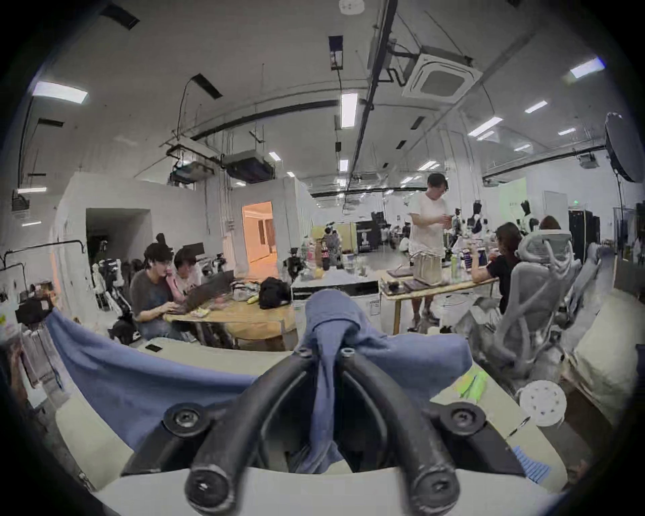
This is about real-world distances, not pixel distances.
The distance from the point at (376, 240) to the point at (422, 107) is 557.5 cm.
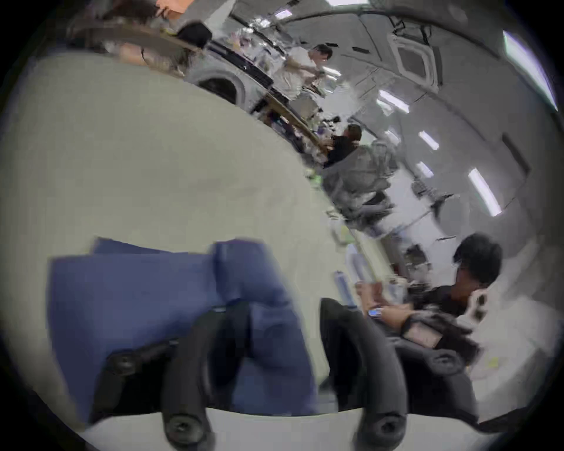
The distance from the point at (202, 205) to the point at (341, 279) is 36.8 cm.
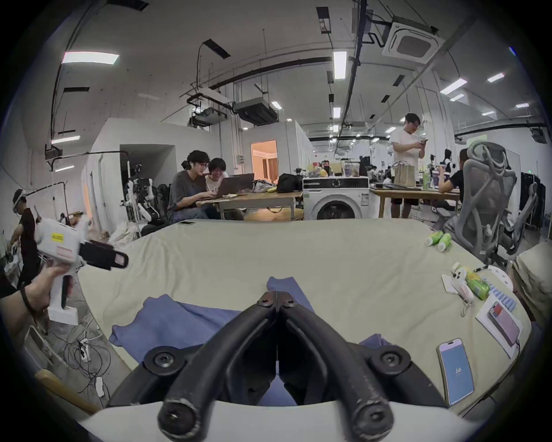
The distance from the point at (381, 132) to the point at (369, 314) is 973.9 cm.
